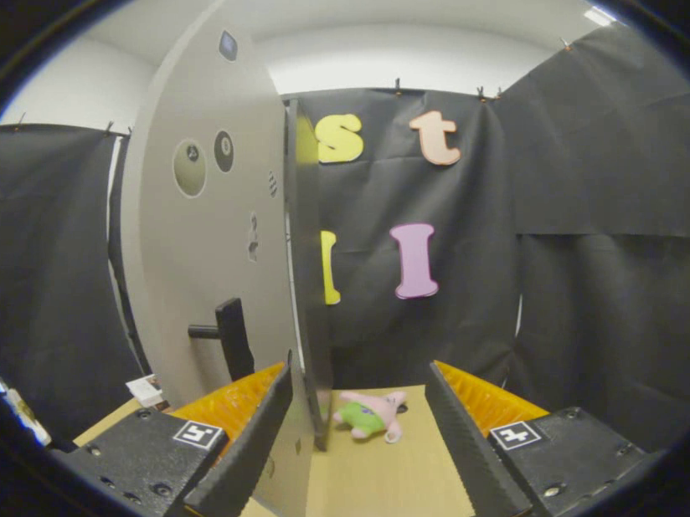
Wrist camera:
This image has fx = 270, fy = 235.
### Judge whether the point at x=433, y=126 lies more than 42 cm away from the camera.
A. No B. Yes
B. Yes

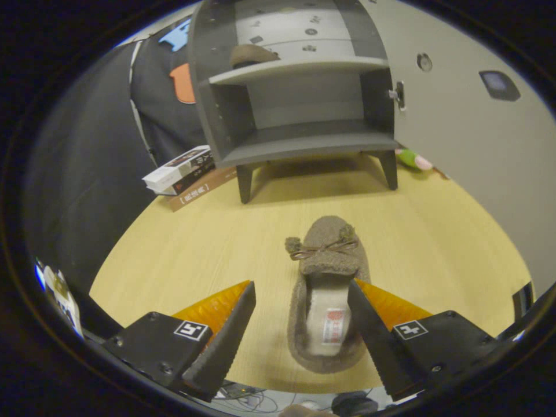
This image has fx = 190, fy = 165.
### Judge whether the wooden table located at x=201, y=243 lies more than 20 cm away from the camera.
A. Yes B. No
A. Yes

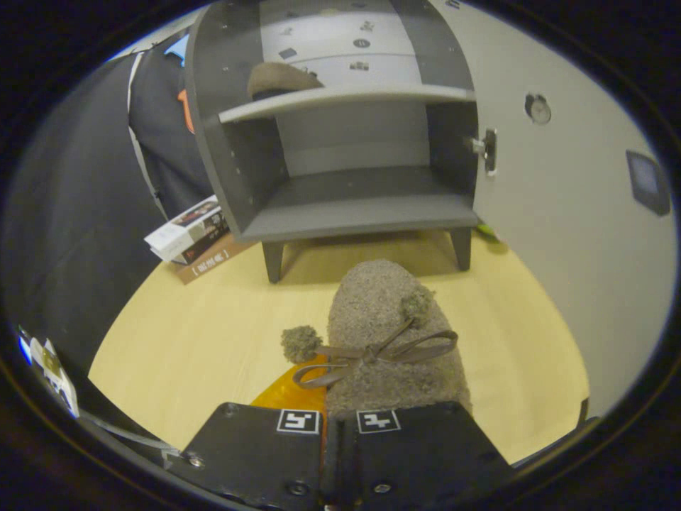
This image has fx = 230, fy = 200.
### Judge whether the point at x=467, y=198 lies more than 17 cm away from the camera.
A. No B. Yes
B. Yes

